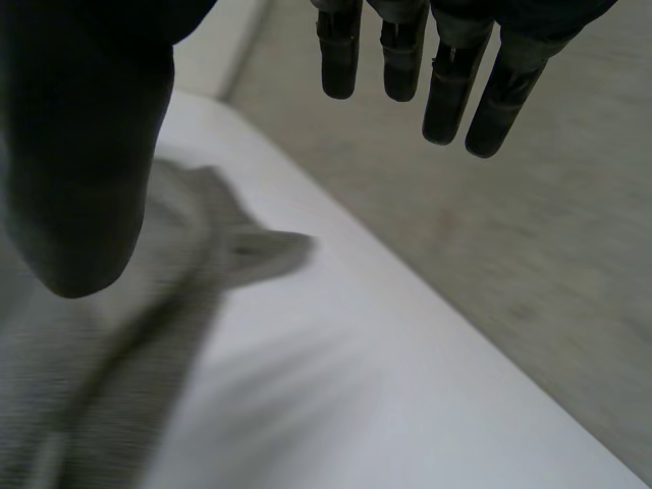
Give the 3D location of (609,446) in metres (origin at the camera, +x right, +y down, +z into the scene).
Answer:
(0.406, 0.291, 0.562)

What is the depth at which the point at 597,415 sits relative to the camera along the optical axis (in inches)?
22.35

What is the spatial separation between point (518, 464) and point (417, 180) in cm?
44.2

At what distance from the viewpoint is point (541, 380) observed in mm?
606

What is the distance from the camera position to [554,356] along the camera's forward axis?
1.949 feet

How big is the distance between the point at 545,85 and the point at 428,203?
243 mm

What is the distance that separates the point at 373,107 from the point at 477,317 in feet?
1.351

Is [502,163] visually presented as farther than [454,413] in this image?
Yes

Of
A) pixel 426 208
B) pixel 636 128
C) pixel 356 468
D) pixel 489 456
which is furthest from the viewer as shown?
pixel 426 208

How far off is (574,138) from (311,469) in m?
0.552

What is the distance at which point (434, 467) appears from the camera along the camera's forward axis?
1.178ft

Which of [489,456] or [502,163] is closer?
[489,456]

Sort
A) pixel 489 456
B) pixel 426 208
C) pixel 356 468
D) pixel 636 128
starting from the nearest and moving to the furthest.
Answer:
pixel 356 468 → pixel 489 456 → pixel 636 128 → pixel 426 208

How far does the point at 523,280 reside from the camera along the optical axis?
0.613 meters

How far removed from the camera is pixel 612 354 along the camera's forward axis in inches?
21.78

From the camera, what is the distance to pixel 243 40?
877mm

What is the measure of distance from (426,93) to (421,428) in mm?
526

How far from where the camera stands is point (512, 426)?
476mm

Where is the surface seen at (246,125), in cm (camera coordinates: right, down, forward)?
(-16.9, -25.5, 88.6)

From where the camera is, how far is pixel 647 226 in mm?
524

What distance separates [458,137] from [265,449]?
552mm

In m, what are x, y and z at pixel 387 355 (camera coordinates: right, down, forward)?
(0.074, 0.129, 0.453)

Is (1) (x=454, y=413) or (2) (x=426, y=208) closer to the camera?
(1) (x=454, y=413)
